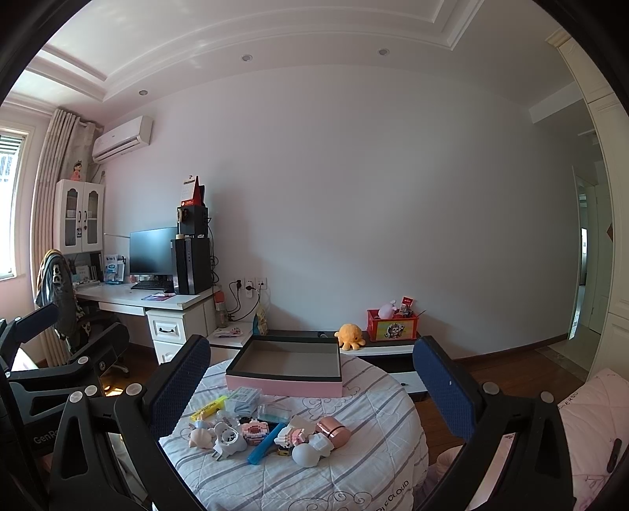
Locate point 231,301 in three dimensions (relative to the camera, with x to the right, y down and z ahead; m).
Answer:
(-0.591, 0.242, 1.750)

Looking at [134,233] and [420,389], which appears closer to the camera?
[420,389]

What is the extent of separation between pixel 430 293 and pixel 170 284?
1976 mm

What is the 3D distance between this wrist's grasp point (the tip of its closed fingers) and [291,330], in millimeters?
1685

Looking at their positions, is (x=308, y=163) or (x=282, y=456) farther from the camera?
(x=308, y=163)

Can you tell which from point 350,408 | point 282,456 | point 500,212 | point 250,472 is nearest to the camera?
point 250,472

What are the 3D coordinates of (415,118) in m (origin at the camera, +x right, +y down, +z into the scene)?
(0.853, -1.214, 1.546)

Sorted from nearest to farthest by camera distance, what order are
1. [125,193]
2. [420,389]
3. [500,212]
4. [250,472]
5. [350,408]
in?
[250,472]
[350,408]
[420,389]
[500,212]
[125,193]

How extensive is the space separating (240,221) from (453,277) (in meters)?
1.678

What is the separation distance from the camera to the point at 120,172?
68.93 inches

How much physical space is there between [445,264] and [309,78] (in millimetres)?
1874

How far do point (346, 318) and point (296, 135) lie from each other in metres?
1.409

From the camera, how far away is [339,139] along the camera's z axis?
161.1cm

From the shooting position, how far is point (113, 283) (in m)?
1.748

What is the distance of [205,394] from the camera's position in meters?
0.490

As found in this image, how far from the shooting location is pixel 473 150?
1.531 meters

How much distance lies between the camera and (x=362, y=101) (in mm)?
1562

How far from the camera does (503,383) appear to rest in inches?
51.24

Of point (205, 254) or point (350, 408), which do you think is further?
point (205, 254)

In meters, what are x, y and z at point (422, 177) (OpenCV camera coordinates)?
(0.843, -0.692, 1.596)

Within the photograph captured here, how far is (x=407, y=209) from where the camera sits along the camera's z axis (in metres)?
1.627

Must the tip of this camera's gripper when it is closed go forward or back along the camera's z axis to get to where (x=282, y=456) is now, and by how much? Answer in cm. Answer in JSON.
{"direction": "forward", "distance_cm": 19.7}

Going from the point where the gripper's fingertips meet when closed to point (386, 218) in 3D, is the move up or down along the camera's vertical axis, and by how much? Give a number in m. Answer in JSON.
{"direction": "up", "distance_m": 0.400}

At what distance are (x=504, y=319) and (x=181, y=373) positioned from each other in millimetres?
2431

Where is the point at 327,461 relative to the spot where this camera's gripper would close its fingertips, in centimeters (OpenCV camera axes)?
(2.9, 28.8, 18.5)

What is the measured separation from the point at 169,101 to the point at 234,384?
2.524m

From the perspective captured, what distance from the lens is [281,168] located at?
5.434ft
